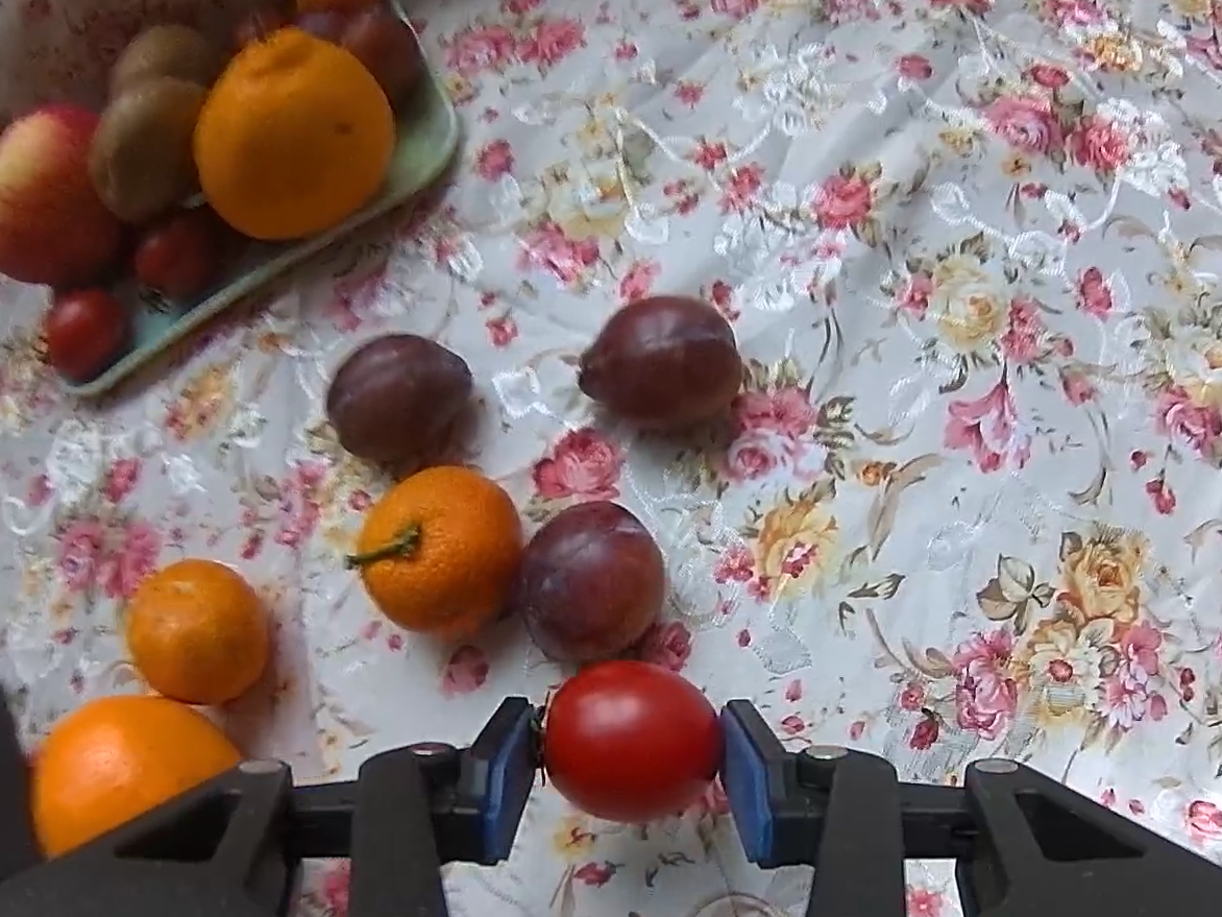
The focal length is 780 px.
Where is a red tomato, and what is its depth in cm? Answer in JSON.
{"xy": [633, 741], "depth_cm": 12.0}
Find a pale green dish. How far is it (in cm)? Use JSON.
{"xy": [424, 157], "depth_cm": 23.2}
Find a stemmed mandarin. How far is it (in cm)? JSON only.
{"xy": [440, 548], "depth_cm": 17.4}
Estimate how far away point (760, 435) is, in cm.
20.1
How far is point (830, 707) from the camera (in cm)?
18.2
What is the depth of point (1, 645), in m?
0.220
